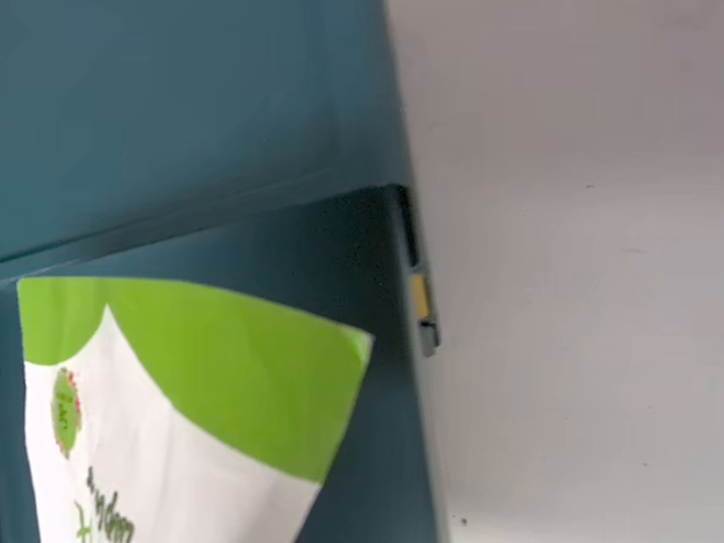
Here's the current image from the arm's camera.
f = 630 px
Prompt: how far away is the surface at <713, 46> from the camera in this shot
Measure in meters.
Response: Roughly 0.395 m

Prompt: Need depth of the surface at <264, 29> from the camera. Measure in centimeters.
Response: Roughly 17.8 cm

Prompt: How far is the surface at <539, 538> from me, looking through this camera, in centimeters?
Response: Roughly 33.9 cm

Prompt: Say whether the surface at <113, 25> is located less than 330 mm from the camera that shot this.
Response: Yes

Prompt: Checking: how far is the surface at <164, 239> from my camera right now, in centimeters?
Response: Roughly 16.7 cm

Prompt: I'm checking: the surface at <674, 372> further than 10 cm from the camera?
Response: Yes

